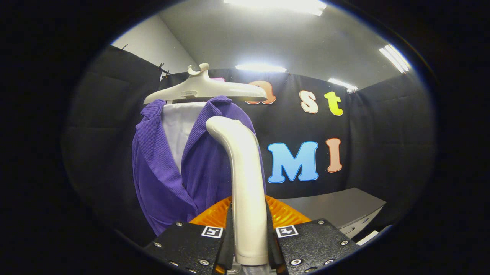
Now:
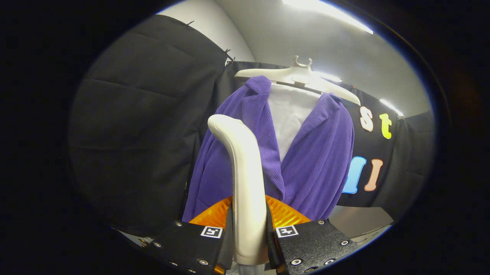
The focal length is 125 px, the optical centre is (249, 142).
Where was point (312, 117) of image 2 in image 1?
[194, 131]
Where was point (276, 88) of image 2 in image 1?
[166, 109]
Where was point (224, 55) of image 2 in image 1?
[159, 70]
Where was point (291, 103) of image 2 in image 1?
[181, 120]
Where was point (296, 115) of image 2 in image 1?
[186, 132]
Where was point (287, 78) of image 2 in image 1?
[181, 94]
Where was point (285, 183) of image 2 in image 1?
[191, 197]
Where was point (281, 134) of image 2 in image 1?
[177, 153]
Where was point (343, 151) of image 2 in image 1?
hidden
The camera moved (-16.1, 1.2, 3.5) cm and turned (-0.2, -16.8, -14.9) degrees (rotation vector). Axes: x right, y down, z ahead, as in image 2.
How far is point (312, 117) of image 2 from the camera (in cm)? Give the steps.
Same point in image 1: (194, 131)
Lens distortion: too large to triangulate
Depth by eye ≈ 23.2 cm
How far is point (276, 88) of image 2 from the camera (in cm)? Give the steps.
Same point in image 1: (166, 109)
Lens distortion: too large to triangulate
Depth by eye ≈ 28.4 cm
